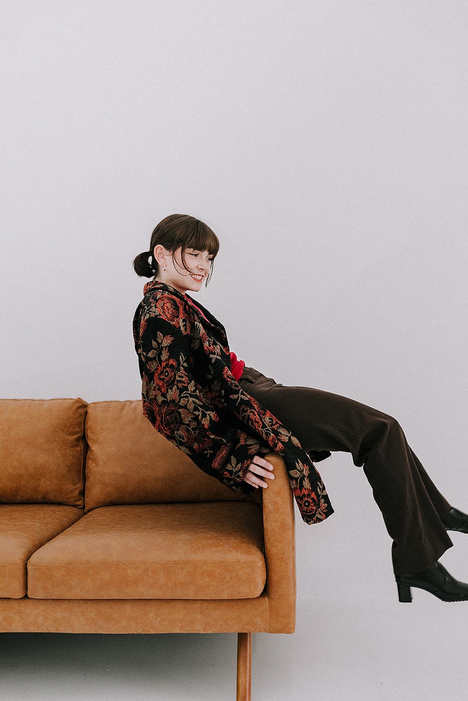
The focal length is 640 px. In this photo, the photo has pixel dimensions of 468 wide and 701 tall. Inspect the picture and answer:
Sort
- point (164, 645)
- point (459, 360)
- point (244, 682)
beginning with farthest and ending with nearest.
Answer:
point (459, 360) → point (164, 645) → point (244, 682)

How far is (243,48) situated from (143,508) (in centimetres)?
211

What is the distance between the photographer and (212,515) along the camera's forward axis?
2.17 m

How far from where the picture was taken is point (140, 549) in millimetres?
1849

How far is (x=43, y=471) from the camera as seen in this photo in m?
2.46

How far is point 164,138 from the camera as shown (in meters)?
2.98

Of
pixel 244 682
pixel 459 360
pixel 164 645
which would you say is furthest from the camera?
pixel 459 360

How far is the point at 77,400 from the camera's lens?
2586 millimetres

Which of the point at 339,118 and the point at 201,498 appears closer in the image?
the point at 201,498

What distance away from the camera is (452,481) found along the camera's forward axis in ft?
9.21

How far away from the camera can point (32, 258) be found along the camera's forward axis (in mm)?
3031

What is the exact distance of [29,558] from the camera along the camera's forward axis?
191 centimetres

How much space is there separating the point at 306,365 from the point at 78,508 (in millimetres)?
1151

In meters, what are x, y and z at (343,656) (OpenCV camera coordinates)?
(0.37, 1.04, 2.15)

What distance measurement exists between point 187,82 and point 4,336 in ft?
4.84

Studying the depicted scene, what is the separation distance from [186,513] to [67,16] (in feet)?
7.92

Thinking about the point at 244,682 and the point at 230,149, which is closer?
the point at 244,682

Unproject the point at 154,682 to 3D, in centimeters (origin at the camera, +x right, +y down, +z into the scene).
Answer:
(-25, 104, 199)

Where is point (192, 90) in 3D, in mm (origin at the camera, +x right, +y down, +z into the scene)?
(-194, -1214, 2971)

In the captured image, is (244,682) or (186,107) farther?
(186,107)

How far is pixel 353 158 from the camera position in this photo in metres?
2.89

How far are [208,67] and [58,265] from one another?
1.16 meters

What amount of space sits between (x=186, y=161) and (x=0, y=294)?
1086 millimetres
